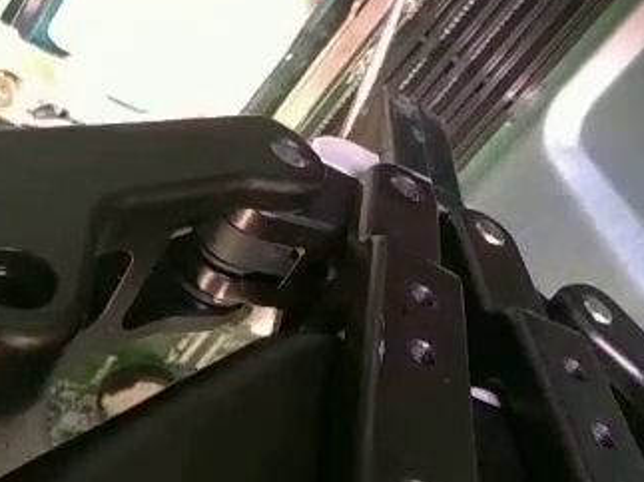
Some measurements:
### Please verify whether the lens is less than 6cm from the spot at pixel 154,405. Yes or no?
No

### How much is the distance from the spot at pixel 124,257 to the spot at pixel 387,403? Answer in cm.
About 3.6cm

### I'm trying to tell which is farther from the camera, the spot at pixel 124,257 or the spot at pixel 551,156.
The spot at pixel 551,156

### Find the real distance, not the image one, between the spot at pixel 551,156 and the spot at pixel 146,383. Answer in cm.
About 12.5cm

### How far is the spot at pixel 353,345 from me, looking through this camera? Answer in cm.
About 8.3cm

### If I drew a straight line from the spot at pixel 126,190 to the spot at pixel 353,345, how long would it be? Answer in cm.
About 2.9cm

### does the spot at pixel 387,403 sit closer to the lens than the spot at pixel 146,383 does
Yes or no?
Yes

